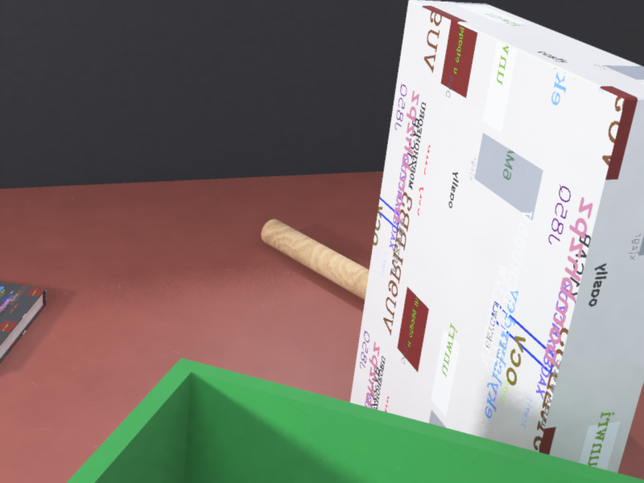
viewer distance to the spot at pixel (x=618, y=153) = 40 cm
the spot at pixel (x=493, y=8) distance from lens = 57 cm
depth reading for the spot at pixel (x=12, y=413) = 63 cm
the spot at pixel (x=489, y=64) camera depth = 48 cm
